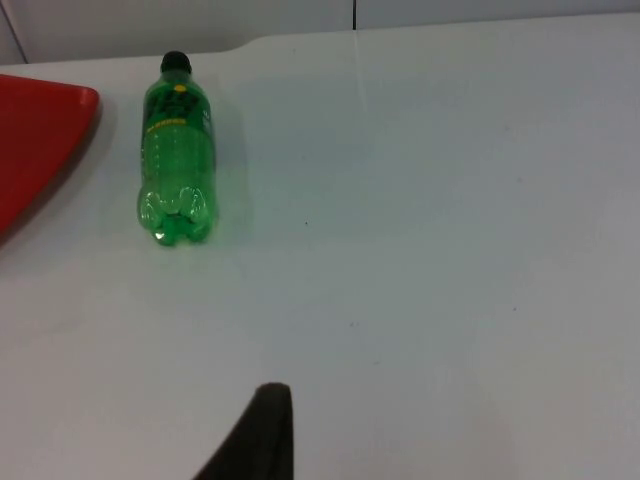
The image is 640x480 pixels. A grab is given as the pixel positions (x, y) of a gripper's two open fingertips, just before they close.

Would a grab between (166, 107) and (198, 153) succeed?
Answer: No

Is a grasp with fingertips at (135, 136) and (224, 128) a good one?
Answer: Yes

